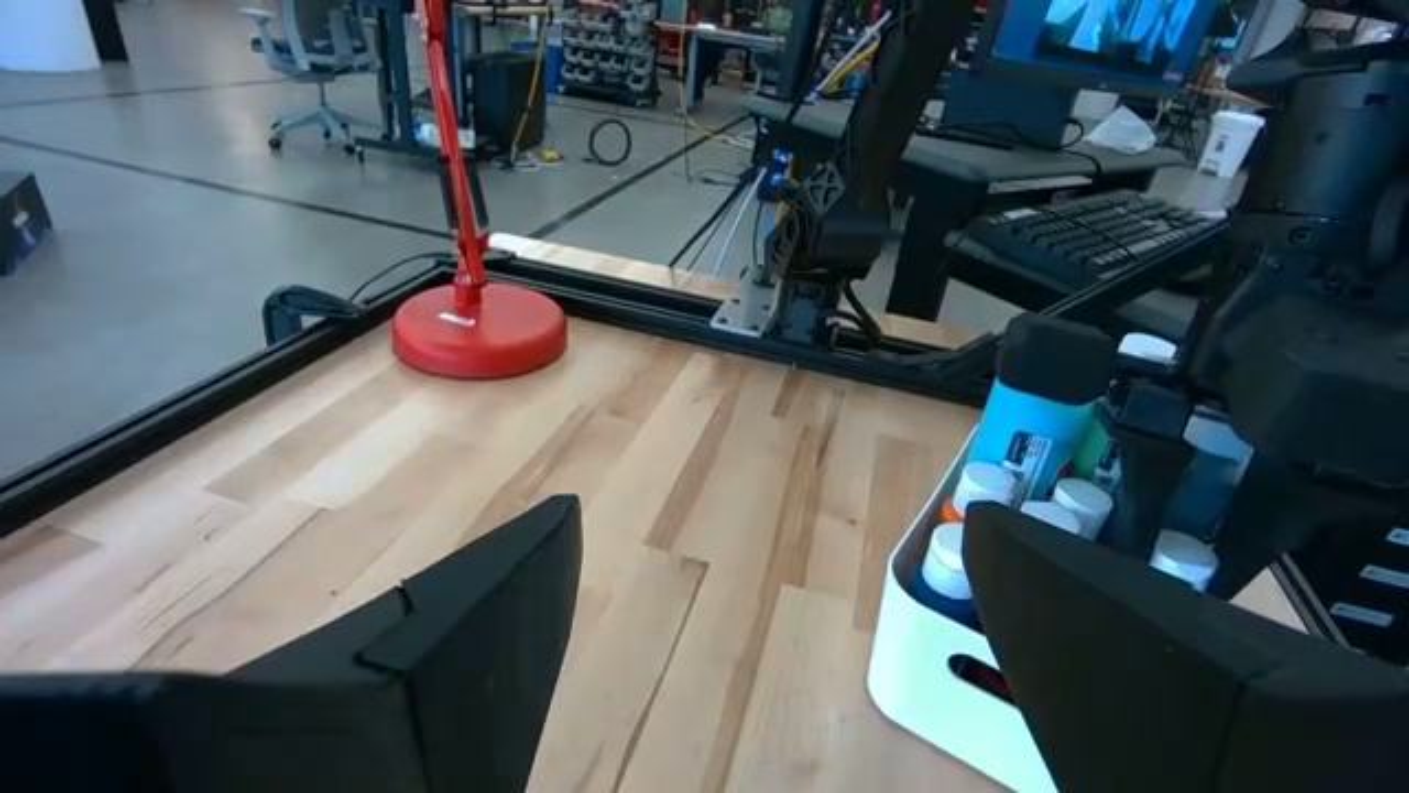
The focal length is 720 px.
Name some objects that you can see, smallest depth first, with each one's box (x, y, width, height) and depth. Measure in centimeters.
1. blue bottle: [911, 522, 69, 108], 30.8 cm
2. white plastic bin: [867, 443, 188, 350], 32.4 cm
3. red lamp: [392, 0, 174, 379], 59.7 cm
4. computer monitor: [942, 0, 280, 148], 78.6 cm
5. black keyboard: [966, 189, 260, 95], 79.6 cm
6. black box: [0, 172, 53, 103], 249.9 cm
7. office chair: [240, 0, 139, 159], 370.0 cm
8. black computer tower: [467, 51, 79, 101], 413.1 cm

